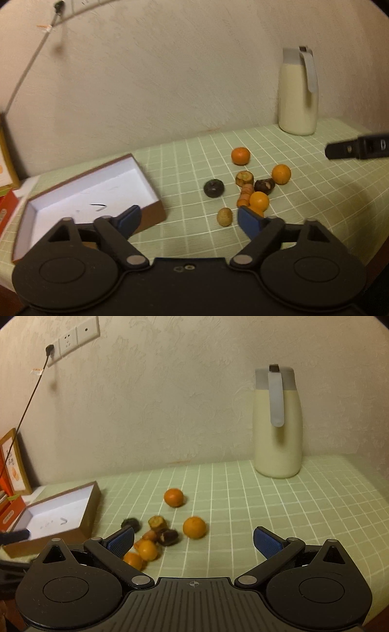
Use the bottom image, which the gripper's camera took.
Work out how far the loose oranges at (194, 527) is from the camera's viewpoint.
295 mm.
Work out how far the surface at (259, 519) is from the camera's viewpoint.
322 mm.
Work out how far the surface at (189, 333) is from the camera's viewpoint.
371 mm.
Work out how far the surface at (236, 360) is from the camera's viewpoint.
402 mm.
